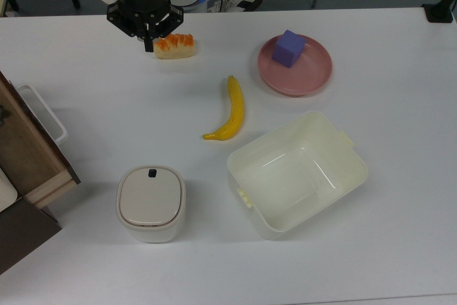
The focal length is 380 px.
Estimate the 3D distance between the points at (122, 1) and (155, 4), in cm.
5.0
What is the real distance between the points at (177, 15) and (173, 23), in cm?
1.6
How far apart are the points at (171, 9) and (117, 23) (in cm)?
9.5
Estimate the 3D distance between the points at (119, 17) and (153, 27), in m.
0.057
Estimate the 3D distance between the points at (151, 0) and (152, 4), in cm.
0.8
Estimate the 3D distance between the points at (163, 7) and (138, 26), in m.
0.058
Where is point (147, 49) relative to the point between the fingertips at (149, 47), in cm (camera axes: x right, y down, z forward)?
-0.3, 0.7, -1.3
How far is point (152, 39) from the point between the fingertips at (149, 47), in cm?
3.3
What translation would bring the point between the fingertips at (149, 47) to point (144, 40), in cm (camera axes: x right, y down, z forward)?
-0.4, -0.3, -3.4
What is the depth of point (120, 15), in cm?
62.3
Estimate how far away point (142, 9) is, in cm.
57.0
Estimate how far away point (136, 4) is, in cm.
56.1
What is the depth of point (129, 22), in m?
0.656
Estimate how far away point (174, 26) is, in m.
0.639
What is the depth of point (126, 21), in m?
0.642
